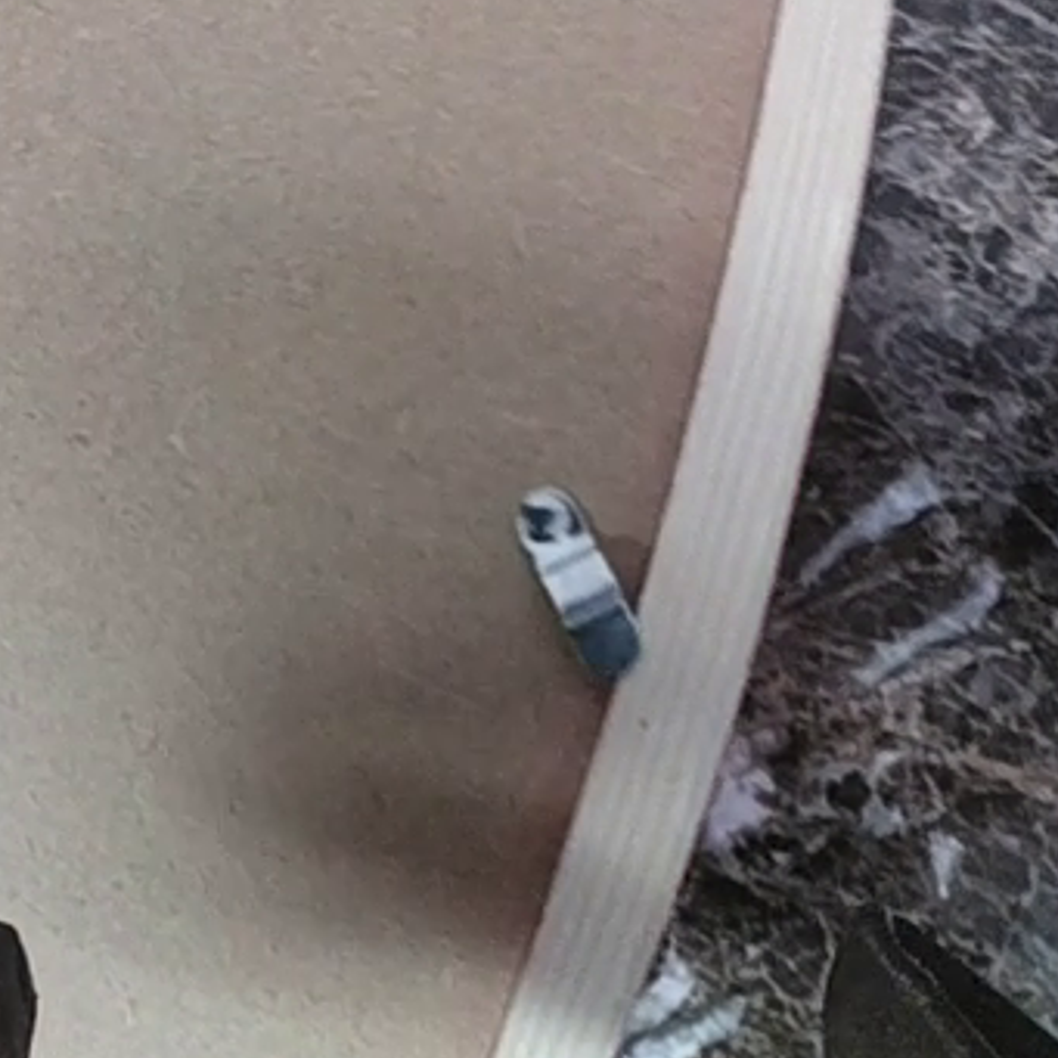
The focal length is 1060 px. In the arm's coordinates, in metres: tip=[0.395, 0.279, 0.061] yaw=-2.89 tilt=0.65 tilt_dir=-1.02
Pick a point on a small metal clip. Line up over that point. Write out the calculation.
Small metal clip: pixel (553, 525)
Where the gripper would land: (495, 893)
Offset right in the picture ≈ 0.007 m
Offset up in the picture ≈ 0.049 m
Picture right, in the arm's axes = (cos(yaw), sin(yaw)) = (cos(-2.89), sin(-2.89)) = (-0.969, -0.249)
Picture up, in the arm's axes = (-sin(yaw), cos(yaw)) = (0.249, -0.969)
Move = offset right * picture right + offset up * picture up = 0.007 * (-0.969, -0.249) + 0.049 * (0.249, -0.969) = (0.005, -0.049) m
New position = tip + move = (0.395, 0.279) + (0.005, -0.049) = (0.400, 0.230) m
Distance to move = sqrt(0.005^2 + (-0.049)^2) = 0.049 m
Lined up before moving (within 0.02 m)? 0.049 >= 0.02, so no
